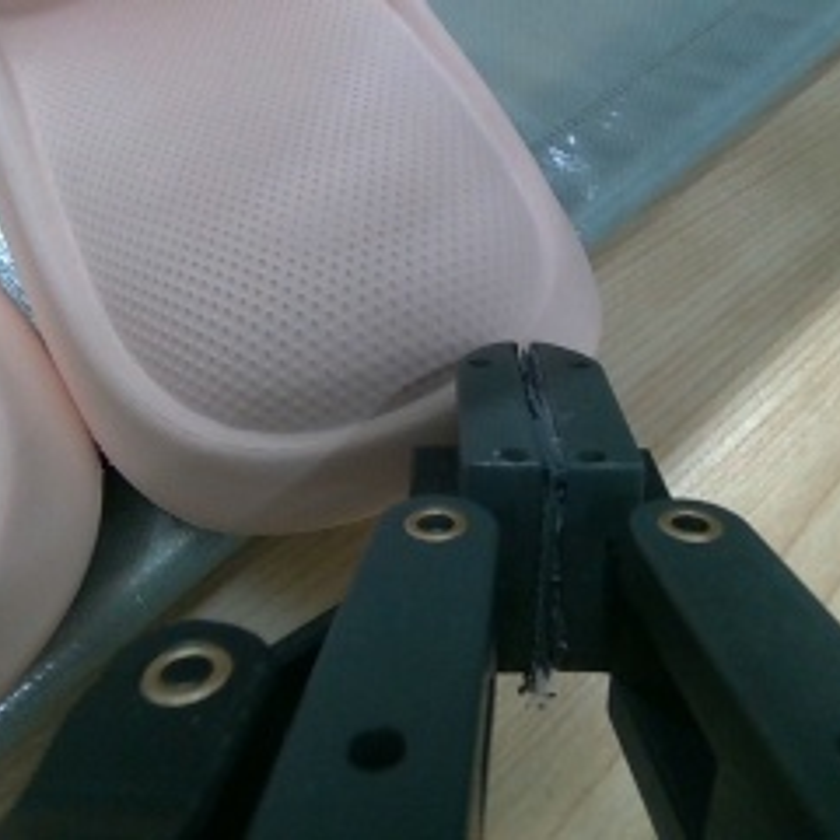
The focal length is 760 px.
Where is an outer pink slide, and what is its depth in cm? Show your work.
Pixel: (285, 222)
Edge pixels: (34, 303), (478, 80)
Size in the image = √((478 − 34)² + (303 − 80)²) = 497 px
True size ≈ 8.3 cm
Distance from the camera = focal length × true size / size in the image = 760 × 8.3 / 497 = 12.7 cm
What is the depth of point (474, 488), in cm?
8.0
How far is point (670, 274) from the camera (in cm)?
16.3
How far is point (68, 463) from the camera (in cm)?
11.3
